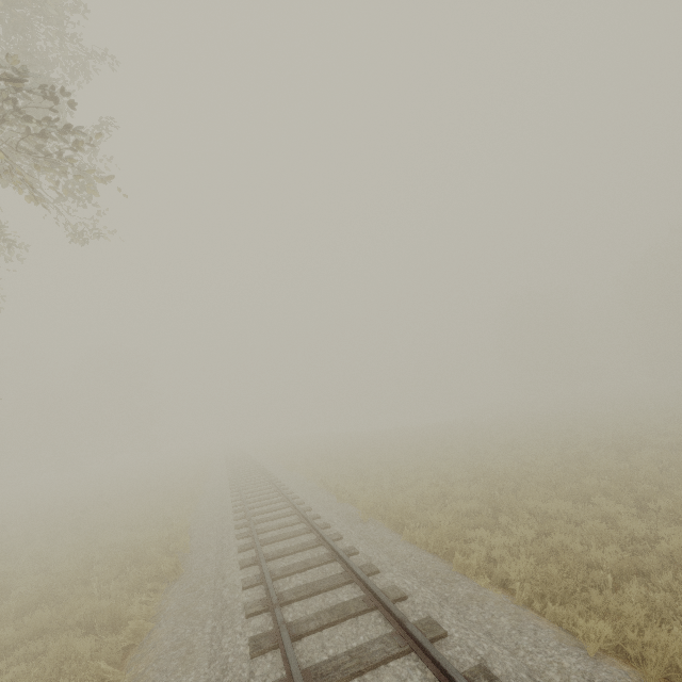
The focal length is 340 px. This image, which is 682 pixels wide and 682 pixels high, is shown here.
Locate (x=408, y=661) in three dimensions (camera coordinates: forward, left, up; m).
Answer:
(4.23, -0.84, -3.98)

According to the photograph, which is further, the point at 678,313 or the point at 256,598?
the point at 678,313

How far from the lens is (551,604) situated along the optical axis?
17.5 feet

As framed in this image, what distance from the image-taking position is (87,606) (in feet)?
23.9

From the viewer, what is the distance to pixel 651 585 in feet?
19.9

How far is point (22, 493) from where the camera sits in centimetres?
3195

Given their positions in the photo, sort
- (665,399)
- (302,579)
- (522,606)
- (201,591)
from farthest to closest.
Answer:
(665,399), (201,591), (302,579), (522,606)

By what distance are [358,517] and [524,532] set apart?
478cm

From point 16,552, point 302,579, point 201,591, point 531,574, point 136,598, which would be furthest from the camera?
point 16,552

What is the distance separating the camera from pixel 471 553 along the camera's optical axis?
7367 millimetres

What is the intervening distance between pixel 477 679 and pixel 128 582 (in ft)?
29.0

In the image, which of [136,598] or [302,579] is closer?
[302,579]

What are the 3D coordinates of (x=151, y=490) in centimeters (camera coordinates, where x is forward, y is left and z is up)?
(2211, 1226, -971)

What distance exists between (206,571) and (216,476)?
57.0ft

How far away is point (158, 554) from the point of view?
1036cm

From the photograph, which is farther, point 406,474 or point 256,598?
point 406,474

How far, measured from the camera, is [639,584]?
6.03 metres

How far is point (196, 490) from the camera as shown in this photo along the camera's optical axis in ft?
66.7
